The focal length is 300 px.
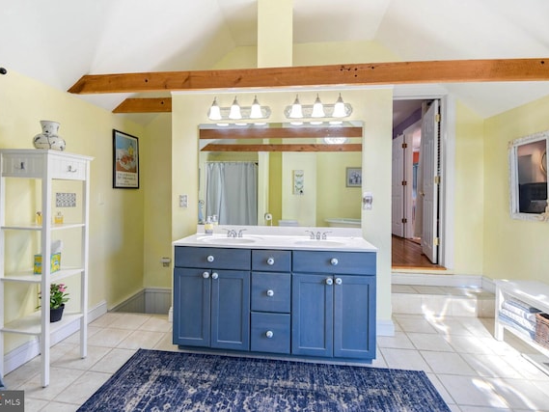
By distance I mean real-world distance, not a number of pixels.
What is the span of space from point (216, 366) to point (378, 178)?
2.05 metres

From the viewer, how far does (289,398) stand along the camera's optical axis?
1848 mm

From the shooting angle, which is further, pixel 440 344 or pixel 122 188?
pixel 122 188

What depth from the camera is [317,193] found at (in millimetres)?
2849

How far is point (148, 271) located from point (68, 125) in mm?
1905

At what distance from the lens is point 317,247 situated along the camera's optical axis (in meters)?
2.23

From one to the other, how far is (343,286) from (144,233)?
2.60 metres

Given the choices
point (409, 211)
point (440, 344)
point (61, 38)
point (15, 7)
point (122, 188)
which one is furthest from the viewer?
point (409, 211)

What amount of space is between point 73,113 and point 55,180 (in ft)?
2.05

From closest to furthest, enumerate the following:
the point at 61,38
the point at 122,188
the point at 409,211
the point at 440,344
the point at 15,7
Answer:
the point at 15,7
the point at 61,38
the point at 440,344
the point at 122,188
the point at 409,211

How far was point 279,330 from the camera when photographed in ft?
7.28

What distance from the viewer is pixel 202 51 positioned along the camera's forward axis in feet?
9.93

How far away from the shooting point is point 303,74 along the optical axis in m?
2.31

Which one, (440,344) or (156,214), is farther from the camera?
(156,214)

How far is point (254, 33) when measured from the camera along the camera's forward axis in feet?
10.1

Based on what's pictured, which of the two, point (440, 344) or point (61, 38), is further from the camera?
point (440, 344)

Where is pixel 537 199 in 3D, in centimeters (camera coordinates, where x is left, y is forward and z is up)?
(-224, 263, 6)

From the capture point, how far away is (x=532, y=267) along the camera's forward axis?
9.05 feet

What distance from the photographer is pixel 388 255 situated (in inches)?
110

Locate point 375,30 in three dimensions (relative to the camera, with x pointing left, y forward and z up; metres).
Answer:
(-1.00, 3.01, 1.74)

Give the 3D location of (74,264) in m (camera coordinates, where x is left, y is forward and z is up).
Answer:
(1.82, 2.69, -0.53)

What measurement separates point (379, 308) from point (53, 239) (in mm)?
2900

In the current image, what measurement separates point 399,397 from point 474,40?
8.87ft
